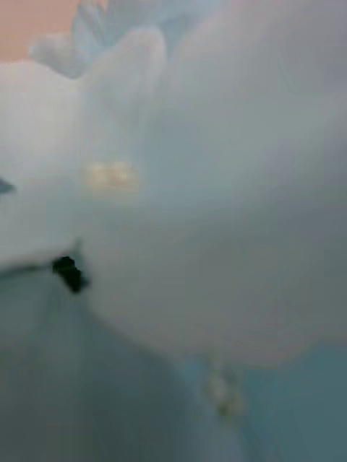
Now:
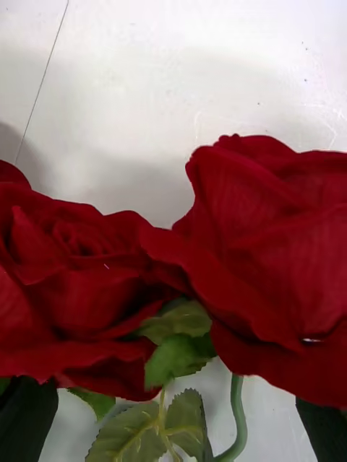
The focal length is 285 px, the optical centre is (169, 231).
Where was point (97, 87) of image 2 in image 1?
out of view
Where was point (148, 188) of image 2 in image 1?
out of view
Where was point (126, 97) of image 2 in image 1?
out of view
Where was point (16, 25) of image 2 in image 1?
out of view
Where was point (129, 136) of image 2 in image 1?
out of view
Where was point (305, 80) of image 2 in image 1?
out of view
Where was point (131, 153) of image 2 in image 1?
out of view
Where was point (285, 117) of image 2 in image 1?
out of view
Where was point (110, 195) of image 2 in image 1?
out of view
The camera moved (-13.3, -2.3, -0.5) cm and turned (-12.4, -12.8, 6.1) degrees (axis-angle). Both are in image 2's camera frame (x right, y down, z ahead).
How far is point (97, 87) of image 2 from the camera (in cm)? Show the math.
In image 1: out of view, so can't triangulate
Depth by eye ≈ 12.5 cm
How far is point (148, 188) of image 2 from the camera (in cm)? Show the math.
In image 1: out of view, so can't triangulate
Depth by eye ≈ 12.6 cm
